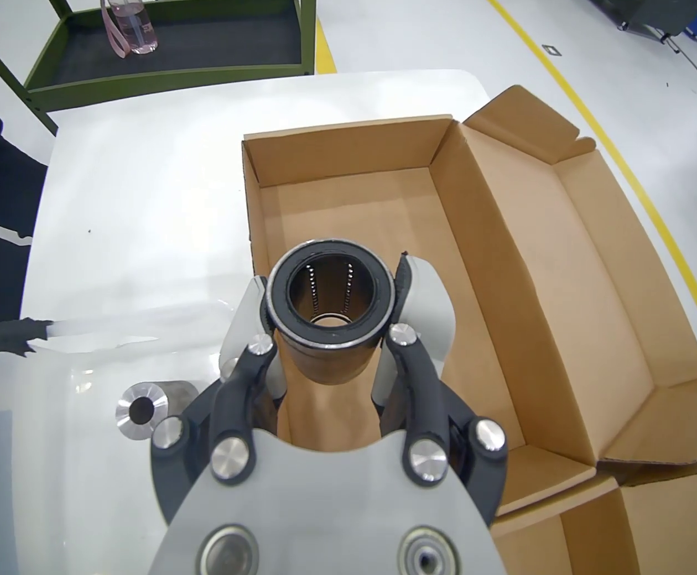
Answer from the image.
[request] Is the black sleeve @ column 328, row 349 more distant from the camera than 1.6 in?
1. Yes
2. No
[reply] 1.
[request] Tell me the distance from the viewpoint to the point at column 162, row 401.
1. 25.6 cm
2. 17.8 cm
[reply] 2.
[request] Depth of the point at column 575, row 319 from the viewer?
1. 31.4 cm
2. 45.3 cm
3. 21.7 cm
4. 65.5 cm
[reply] 3.
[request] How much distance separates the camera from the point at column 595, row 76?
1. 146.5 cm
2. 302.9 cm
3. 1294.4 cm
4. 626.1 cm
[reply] 1.
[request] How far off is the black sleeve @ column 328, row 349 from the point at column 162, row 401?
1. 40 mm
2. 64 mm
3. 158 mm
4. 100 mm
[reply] 3.
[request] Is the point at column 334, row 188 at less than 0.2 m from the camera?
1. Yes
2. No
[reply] 2.
